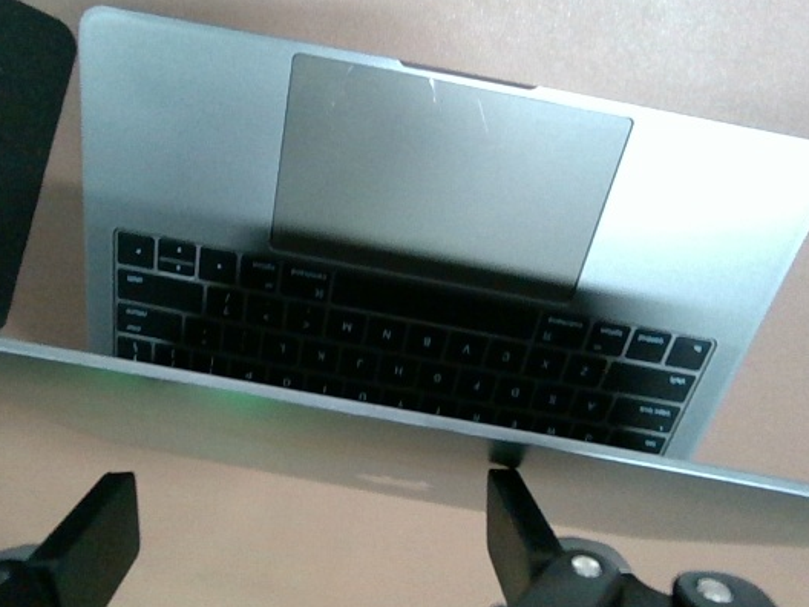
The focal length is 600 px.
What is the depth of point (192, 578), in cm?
35.8
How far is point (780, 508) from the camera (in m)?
0.14
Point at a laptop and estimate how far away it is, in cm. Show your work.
Location: (328, 229)
Edges: (84, 181), (764, 314)
Size in pixels = sqrt((764 - 84)^2 + (314 - 181)^2) = 693 px
Physical size ≈ 30.2 cm
Distance from the camera = focal length * physical size / size in pixels = 600 * 30.2 / 693 = 26.1 cm
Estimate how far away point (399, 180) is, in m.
0.25
